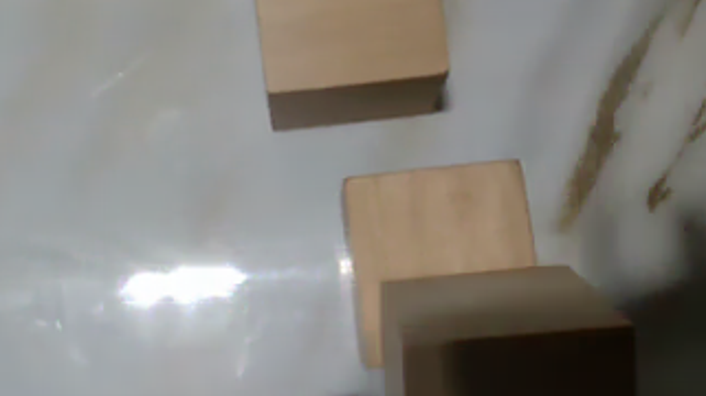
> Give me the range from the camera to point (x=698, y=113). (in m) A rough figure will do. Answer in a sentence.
The z-distance from the camera to point (x=698, y=113) is 0.32 meters.
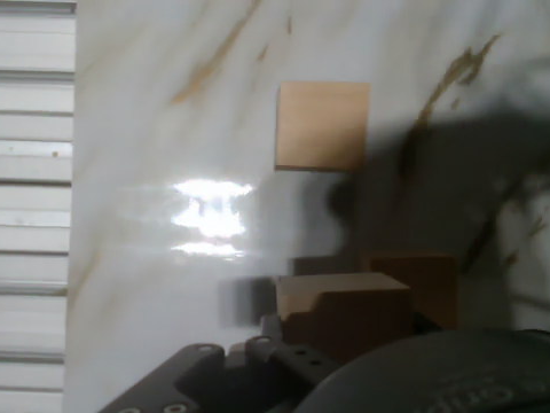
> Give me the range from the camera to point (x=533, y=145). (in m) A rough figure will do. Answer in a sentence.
The z-distance from the camera to point (x=533, y=145) is 0.35 meters.
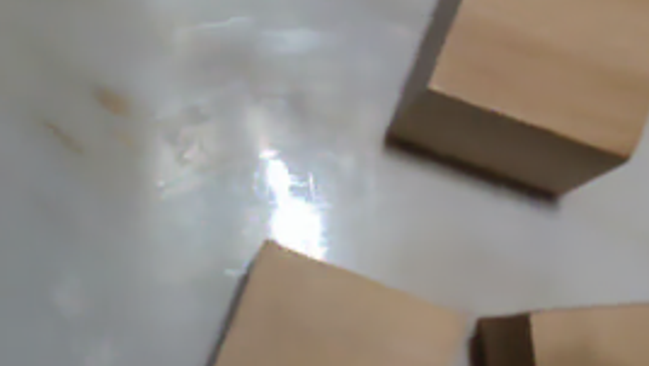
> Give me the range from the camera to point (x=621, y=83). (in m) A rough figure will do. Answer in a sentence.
The z-distance from the camera to point (x=621, y=83) is 0.27 meters.
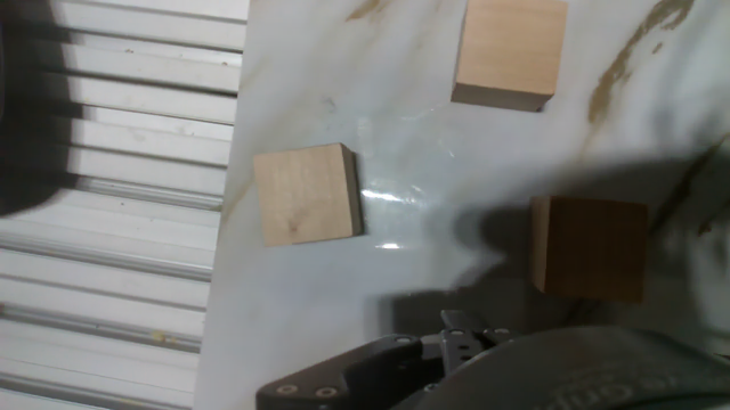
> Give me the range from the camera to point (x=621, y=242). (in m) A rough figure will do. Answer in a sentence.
The z-distance from the camera to point (x=621, y=242) is 0.26 meters.
